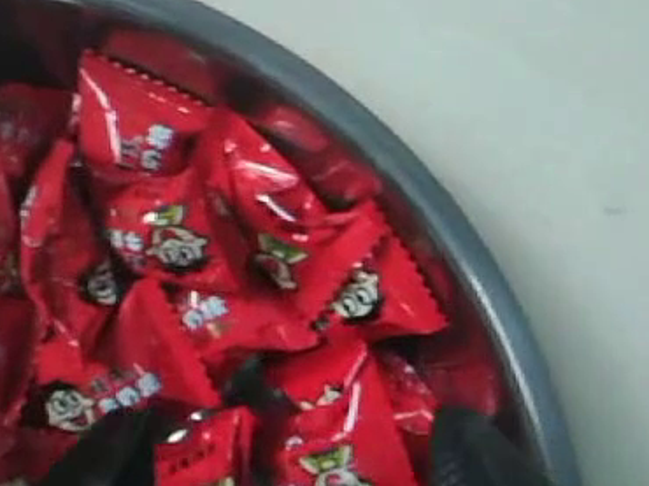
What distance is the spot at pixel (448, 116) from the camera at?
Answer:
The estimated depth of the spot at pixel (448, 116) from the camera is 8.5in.
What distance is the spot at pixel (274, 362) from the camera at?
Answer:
The estimated depth of the spot at pixel (274, 362) from the camera is 7.1in.
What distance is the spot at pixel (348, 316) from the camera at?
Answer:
The estimated depth of the spot at pixel (348, 316) from the camera is 7.0in.
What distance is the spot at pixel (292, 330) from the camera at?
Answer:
The estimated depth of the spot at pixel (292, 330) from the camera is 6.9in.
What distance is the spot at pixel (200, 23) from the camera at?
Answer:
The estimated depth of the spot at pixel (200, 23) from the camera is 6.5in.
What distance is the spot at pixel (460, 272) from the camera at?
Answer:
The estimated depth of the spot at pixel (460, 272) from the camera is 6.8in.
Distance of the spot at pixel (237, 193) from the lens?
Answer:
The photo places the spot at pixel (237, 193) at a depth of 7.0in.
